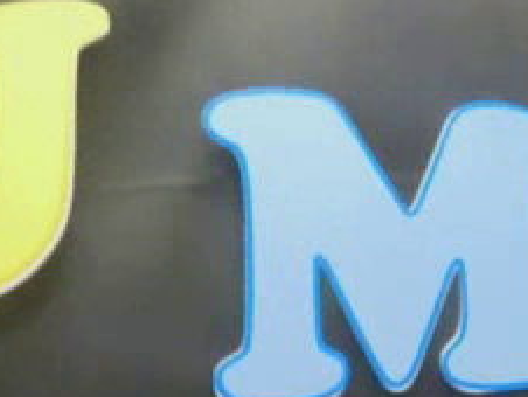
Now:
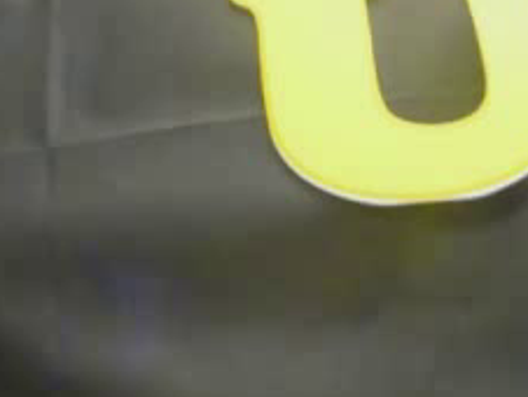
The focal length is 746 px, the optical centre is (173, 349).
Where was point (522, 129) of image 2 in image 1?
[14, 234]
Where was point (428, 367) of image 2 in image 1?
out of view
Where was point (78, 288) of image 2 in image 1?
out of view
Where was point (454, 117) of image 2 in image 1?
out of view
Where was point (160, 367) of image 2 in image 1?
out of view
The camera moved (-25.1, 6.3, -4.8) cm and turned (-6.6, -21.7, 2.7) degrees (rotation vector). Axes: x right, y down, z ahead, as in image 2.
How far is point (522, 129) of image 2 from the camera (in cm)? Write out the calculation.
In image 1: (14, 234)
Lens distortion: too large to triangulate
Estimated depth: about 66.5 cm
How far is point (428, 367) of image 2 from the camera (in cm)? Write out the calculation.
In image 1: out of view, so can't triangulate
Estimated depth: about 71.7 cm
